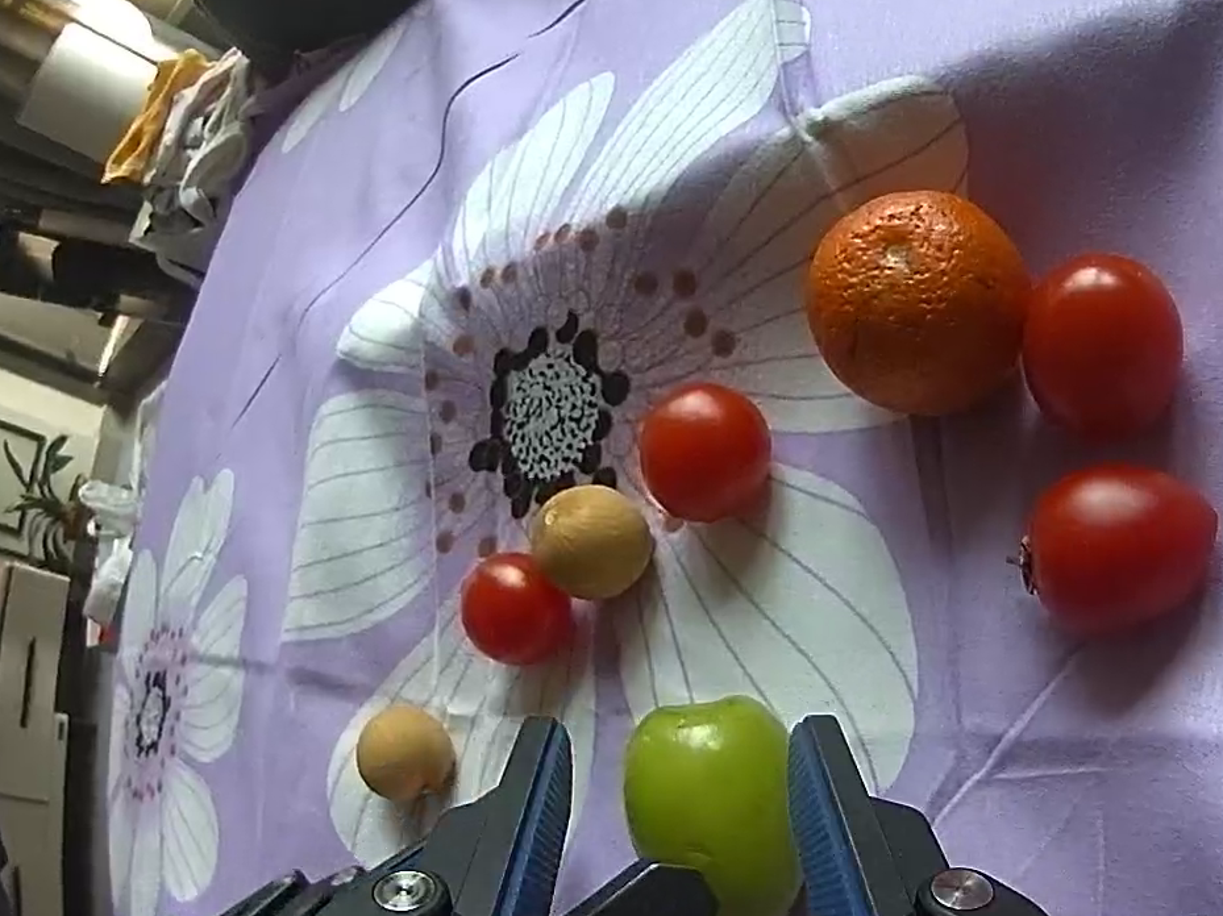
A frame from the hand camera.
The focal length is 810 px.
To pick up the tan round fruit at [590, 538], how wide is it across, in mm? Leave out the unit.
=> 26
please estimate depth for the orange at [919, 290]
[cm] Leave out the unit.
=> 12.6
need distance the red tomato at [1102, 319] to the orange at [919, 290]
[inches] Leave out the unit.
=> 1.2
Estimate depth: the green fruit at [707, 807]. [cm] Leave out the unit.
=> 13.0
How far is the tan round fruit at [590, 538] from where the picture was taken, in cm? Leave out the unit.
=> 17.5
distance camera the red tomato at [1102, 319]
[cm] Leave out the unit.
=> 11.3
